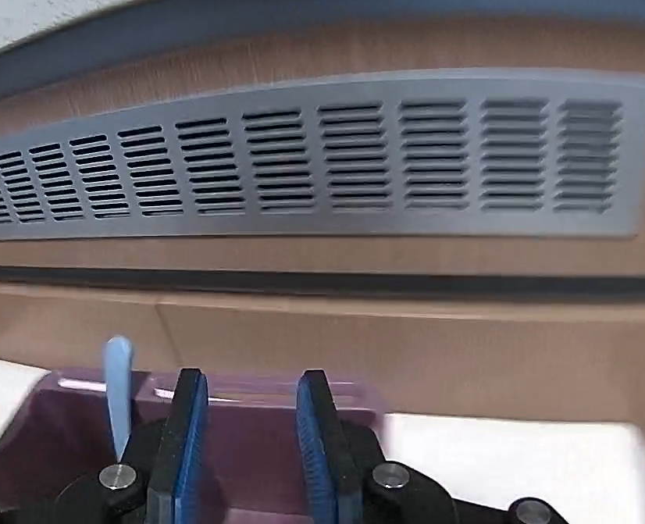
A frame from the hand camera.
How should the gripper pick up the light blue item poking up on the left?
Pinch its upright end gently
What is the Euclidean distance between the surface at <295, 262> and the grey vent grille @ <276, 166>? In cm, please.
6cm
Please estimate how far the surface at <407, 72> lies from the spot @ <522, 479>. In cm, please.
24cm
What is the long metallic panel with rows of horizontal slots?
It is a grey vent grille.
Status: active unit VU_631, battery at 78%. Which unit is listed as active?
The active unit is VU_631.
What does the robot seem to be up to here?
It seems to be reaching toward a container to pick up or put away an item.
